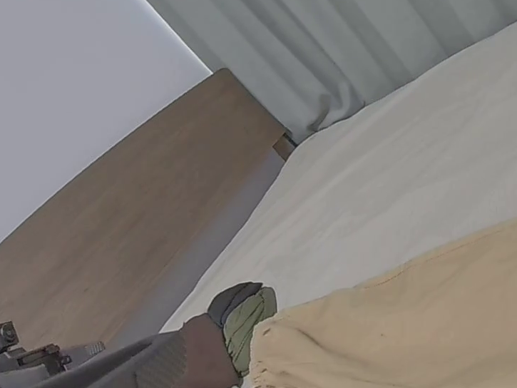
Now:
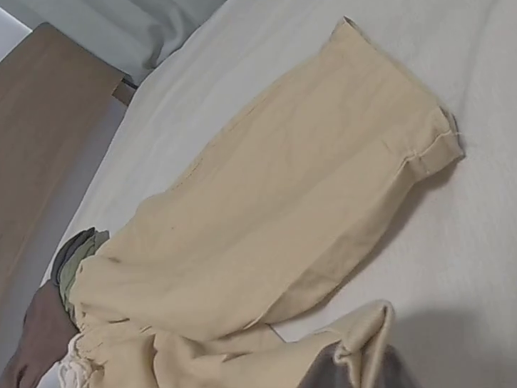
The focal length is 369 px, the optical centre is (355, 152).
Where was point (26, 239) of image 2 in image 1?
[173, 258]
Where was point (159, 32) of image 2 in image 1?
[327, 101]
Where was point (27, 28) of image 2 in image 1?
[208, 70]
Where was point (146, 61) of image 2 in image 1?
[310, 124]
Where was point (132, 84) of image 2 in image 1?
[292, 140]
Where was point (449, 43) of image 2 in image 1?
out of view
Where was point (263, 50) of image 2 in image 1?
[458, 181]
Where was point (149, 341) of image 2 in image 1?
out of view
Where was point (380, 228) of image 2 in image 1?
out of view
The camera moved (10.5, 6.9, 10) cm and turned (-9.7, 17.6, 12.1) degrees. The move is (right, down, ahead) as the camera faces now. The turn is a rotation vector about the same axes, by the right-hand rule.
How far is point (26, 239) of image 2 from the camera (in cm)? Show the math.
Match in image 1: (173, 258)
Lens distortion: too large to triangulate
Estimated depth ≈ 79.6 cm
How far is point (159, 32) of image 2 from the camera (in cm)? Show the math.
Match in image 1: (327, 101)
Lens distortion: too large to triangulate
Estimated depth ≈ 118.8 cm
